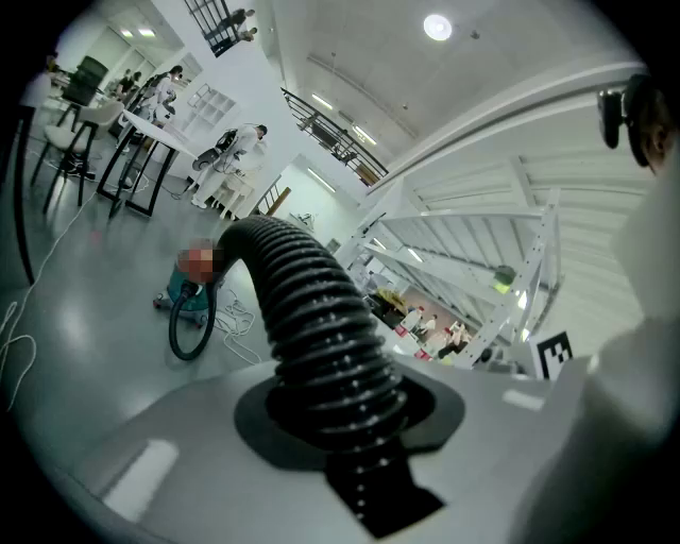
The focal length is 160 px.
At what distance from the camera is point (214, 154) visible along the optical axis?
168.9 cm

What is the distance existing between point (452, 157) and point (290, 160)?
2863mm

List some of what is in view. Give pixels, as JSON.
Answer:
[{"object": "black ribbed vacuum hose", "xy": [310, 319]}]

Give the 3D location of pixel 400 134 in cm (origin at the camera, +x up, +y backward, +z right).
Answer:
(564.5, -523.8, 231.4)

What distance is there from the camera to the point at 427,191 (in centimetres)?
240.7

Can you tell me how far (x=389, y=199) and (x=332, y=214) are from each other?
3763mm

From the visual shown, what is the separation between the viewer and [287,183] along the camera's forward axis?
5.01m

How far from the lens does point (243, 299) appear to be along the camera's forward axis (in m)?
1.34

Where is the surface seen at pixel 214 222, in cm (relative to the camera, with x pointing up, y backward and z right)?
(75.3, -204.5, -202.5)

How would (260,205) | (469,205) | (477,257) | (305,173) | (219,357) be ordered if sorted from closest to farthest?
(219,357) < (477,257) < (469,205) < (260,205) < (305,173)

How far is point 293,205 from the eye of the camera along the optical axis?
17.338ft

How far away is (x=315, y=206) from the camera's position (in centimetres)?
548.6

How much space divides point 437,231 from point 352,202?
5024 mm

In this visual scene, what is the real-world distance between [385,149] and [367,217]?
6832 millimetres

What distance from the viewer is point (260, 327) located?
120.5cm

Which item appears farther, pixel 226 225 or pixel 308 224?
pixel 308 224

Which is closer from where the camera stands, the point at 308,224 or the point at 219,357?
the point at 219,357

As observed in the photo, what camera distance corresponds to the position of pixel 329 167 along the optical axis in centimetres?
444.8
